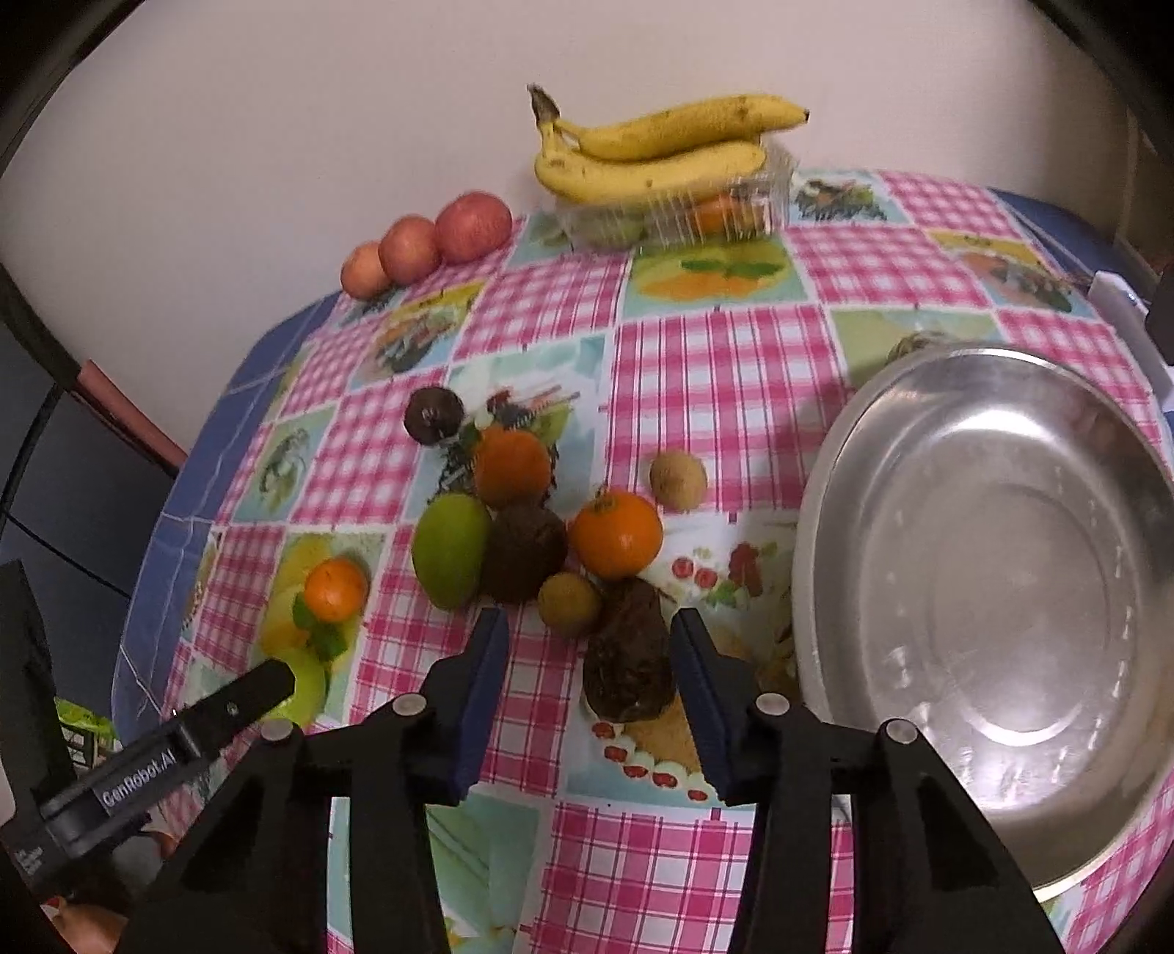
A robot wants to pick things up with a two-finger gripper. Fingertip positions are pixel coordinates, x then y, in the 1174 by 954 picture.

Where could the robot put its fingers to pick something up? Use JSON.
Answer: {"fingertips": [[409, 445], [478, 400]]}

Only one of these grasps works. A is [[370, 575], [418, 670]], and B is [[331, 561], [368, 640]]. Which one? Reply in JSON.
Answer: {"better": "B", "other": "finger_hits_object"}

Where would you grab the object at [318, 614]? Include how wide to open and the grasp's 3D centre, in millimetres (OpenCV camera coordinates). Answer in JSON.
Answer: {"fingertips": [[304, 611], [395, 579]], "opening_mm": 79, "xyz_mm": [-135, 52, 224]}

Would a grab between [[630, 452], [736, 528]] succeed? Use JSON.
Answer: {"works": true}

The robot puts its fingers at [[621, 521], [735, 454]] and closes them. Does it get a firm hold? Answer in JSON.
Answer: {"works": false, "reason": "blocked"}

